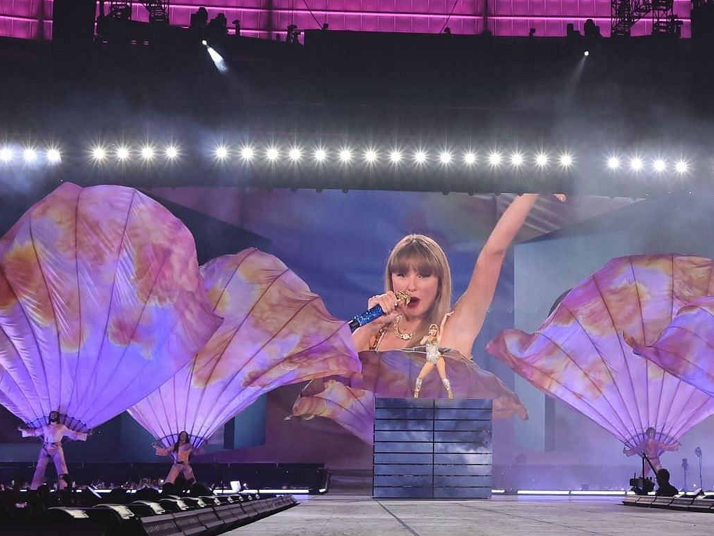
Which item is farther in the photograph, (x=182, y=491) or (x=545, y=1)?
(x=545, y=1)

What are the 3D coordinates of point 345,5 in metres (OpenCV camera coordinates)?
(-0.43, -10.09, 40.86)

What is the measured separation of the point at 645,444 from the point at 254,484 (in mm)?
13905

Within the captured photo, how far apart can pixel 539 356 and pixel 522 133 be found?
9.76 meters

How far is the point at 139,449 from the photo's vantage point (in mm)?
40266

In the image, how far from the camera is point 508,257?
39259mm

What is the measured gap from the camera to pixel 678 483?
39496mm

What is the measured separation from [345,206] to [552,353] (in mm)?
9424

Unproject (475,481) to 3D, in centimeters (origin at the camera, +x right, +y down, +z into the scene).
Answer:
(376, 673, 3313)

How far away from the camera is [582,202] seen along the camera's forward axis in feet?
130

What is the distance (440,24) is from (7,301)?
19033 mm

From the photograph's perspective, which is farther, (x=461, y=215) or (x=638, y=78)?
(x=461, y=215)

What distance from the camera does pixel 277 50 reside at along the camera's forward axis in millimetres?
32644

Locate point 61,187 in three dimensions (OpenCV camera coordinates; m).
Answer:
(-9.05, -2.47, 33.41)

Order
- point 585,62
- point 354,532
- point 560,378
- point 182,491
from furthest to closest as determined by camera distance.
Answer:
point 560,378 → point 585,62 → point 182,491 → point 354,532

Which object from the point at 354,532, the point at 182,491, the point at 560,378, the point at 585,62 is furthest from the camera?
the point at 560,378

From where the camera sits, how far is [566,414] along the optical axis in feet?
133

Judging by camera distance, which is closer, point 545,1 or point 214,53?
point 214,53

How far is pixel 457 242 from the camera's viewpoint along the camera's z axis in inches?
1550

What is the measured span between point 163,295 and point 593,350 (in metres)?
16.2

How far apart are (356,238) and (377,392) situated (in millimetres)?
5930

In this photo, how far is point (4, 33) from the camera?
40.0 meters

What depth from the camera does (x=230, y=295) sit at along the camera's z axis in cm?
3924
